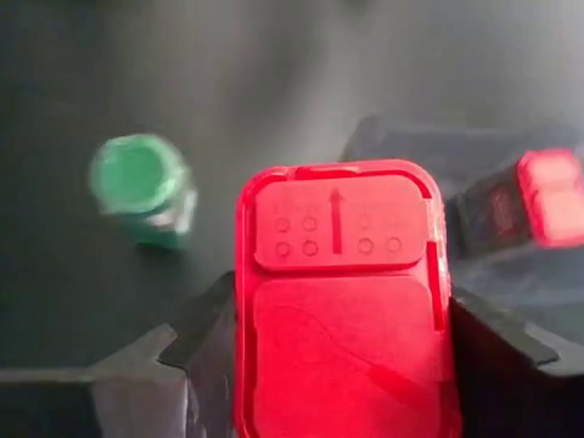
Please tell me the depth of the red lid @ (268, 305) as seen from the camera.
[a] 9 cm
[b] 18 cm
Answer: [a] 9 cm
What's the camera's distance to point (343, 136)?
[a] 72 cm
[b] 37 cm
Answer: [b] 37 cm
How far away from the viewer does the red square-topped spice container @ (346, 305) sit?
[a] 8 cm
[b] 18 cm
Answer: [a] 8 cm
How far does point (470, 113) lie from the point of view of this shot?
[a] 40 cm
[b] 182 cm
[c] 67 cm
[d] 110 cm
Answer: [a] 40 cm
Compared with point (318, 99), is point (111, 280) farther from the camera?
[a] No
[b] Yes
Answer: [a] No
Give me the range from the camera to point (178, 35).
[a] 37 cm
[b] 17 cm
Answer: [a] 37 cm
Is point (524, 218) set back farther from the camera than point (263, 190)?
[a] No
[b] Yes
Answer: [b] Yes
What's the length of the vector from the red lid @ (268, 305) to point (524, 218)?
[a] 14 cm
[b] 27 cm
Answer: [b] 27 cm
